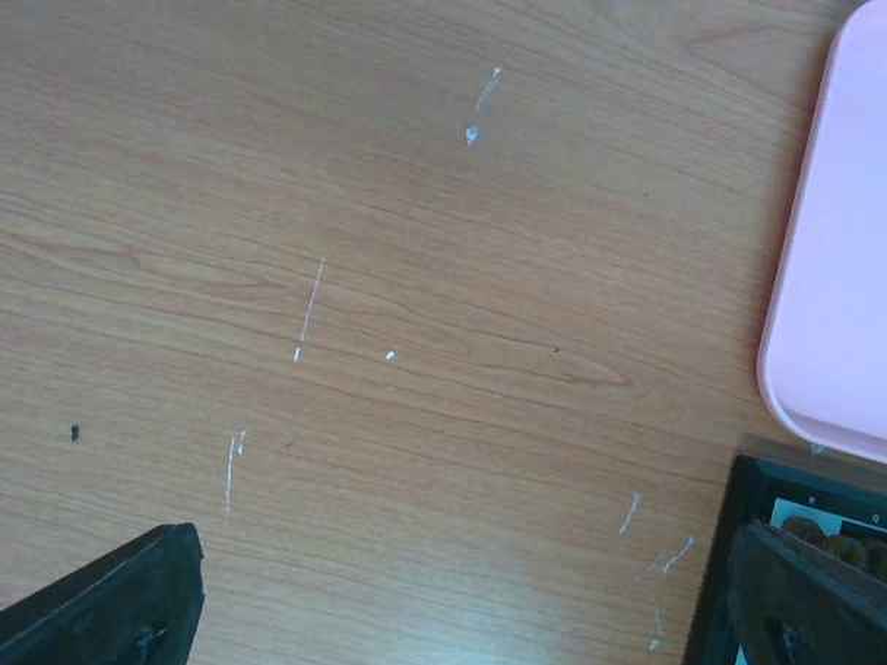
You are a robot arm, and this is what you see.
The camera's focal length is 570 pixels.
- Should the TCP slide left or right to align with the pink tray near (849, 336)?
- Right!
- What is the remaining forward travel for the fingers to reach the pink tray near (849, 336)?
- 17.8 cm ahead.
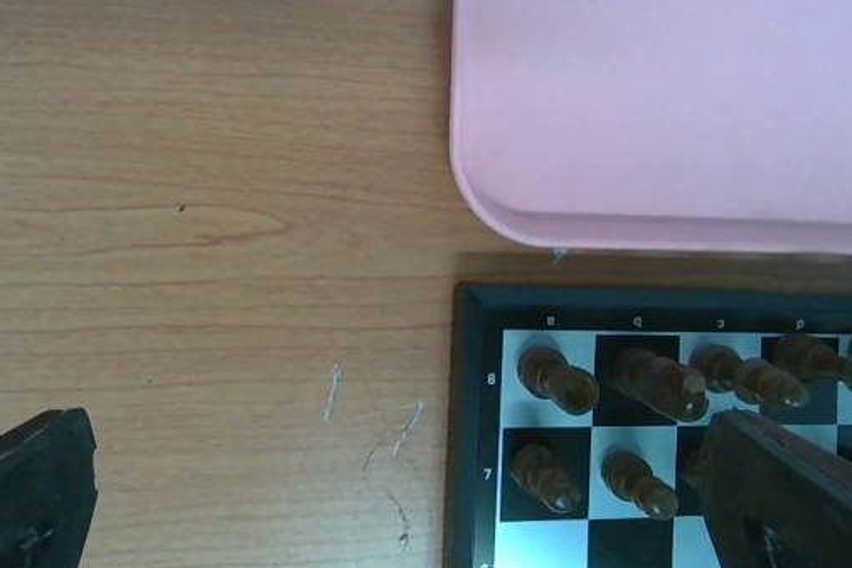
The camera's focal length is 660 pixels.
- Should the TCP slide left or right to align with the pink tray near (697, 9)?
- Right!
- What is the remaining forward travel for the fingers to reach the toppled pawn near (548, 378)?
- 9.0 cm ahead.
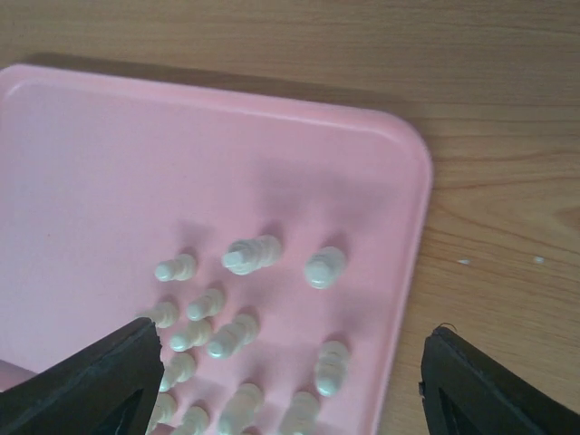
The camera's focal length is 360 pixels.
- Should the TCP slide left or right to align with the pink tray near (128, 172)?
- Left!
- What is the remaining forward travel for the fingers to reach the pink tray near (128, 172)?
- 14.8 cm ahead.
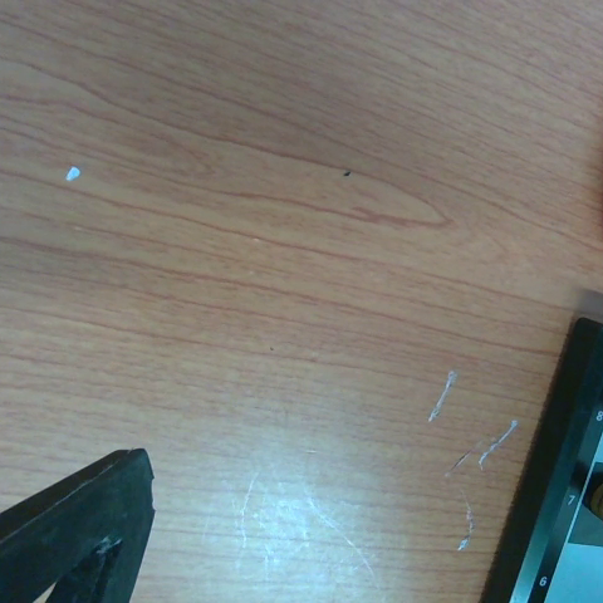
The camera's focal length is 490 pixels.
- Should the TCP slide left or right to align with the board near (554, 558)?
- Right!
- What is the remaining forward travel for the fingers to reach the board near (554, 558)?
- 4.8 cm ahead.
